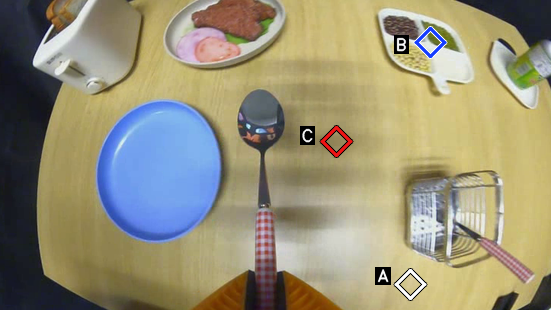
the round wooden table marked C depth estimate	31 centimetres
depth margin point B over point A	5 centimetres
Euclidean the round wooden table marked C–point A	24 centimetres
